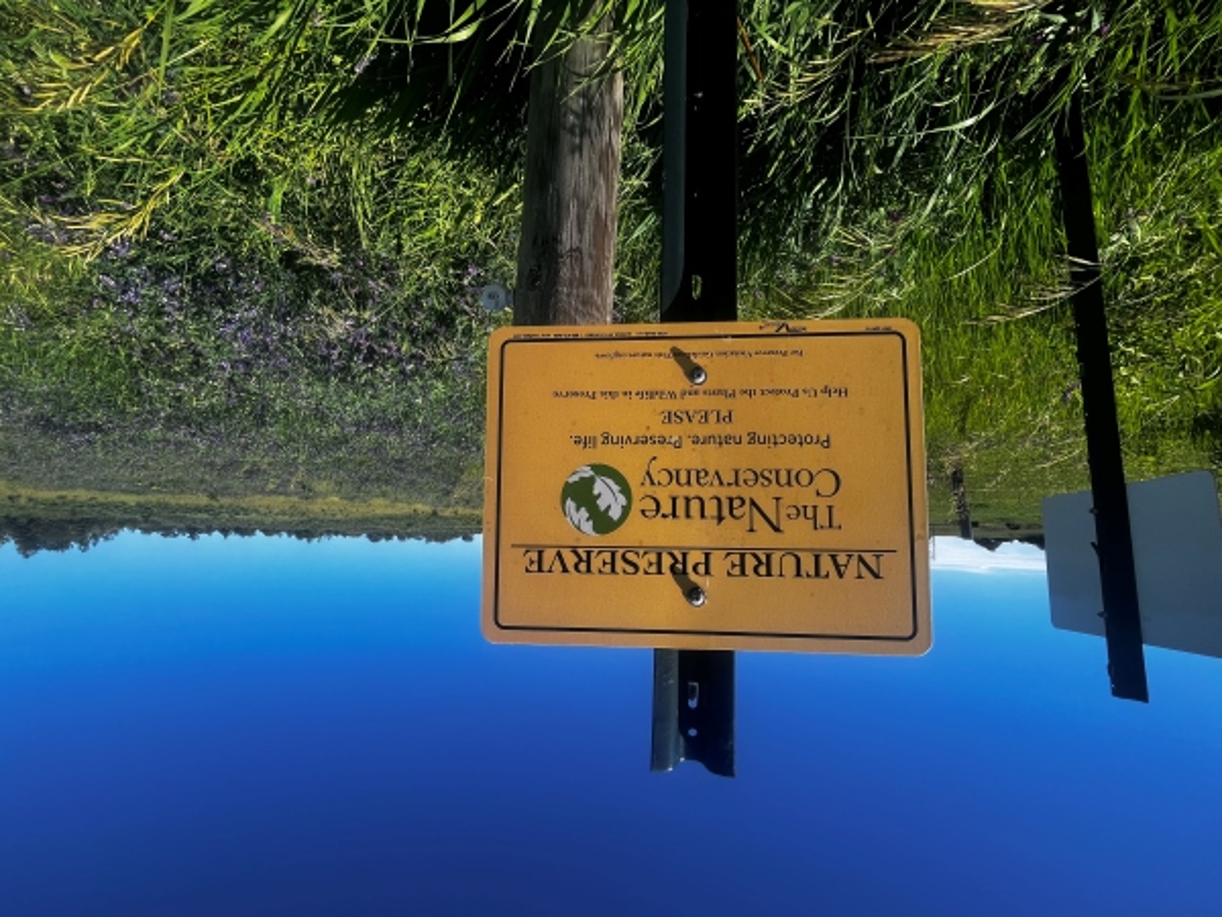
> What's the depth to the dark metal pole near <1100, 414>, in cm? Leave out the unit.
233
